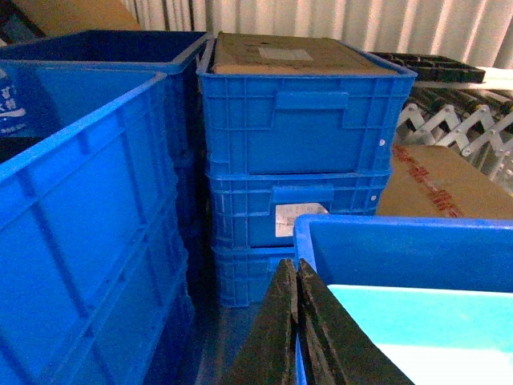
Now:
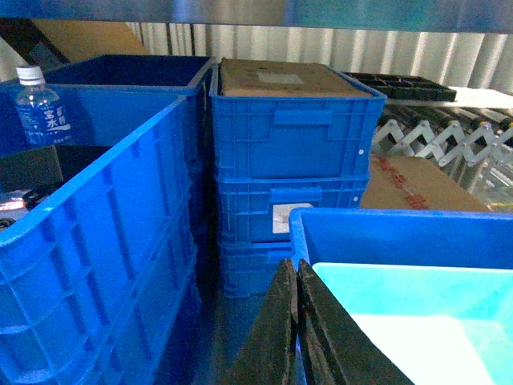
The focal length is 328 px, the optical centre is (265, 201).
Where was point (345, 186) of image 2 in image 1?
[362, 183]
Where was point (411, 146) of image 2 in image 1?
[432, 133]
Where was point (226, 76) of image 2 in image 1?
[220, 51]
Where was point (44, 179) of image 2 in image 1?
out of view
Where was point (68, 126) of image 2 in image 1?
[22, 112]
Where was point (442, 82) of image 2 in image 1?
[465, 61]
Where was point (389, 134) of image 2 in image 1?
[408, 120]
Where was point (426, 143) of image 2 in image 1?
[449, 131]
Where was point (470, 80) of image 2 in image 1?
[496, 60]
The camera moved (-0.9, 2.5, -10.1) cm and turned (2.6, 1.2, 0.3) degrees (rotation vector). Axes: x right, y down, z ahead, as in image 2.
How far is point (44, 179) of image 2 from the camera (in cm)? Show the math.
Match in image 1: out of view, so can't triangulate
Estimated depth: about 40.5 cm
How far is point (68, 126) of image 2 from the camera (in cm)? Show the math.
Match in image 1: (22, 112)
Lens distortion: small
With the camera's turn undone = (22, 112) rotated by (-2.6, -1.2, -0.3) degrees = (14, 128)
Parallax in x = 14 - 68 = -54 px
Pixels from centre = 14 - 265 = -251 px
Depth = (focal length * move right - pixels from centre * move ahead) / parallax = (328 * (-0.9) - (-251) * (-10.1)) / (-54) = (-295.2 - 2535.1) / (-54) = -2830.3 / (-54) = 52.4 cm
